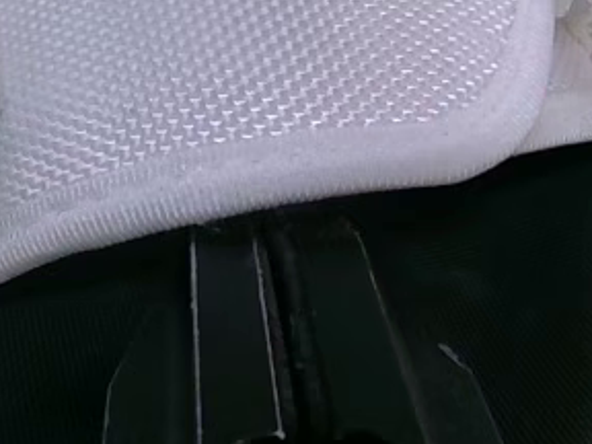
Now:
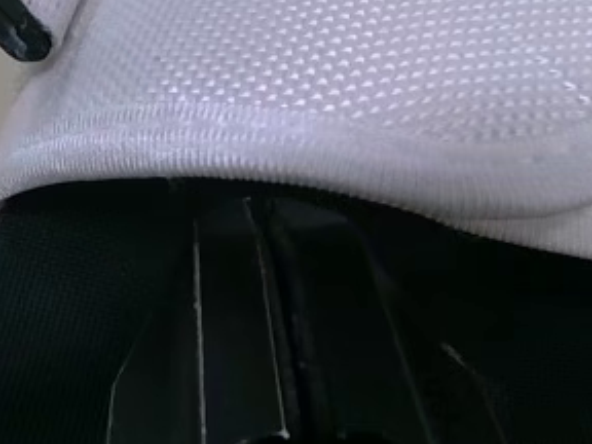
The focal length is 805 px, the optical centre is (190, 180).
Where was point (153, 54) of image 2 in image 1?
moved
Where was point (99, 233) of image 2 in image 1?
moved
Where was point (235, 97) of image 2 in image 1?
moved
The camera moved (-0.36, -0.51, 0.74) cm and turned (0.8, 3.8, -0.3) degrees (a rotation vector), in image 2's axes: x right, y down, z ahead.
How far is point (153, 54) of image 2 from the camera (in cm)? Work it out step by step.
Same point in image 1: it moved, so can't triangulate
Depth ~ 8.7 cm
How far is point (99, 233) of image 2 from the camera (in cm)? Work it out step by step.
Same point in image 1: it moved, so can't triangulate
Depth ~ 9.3 cm
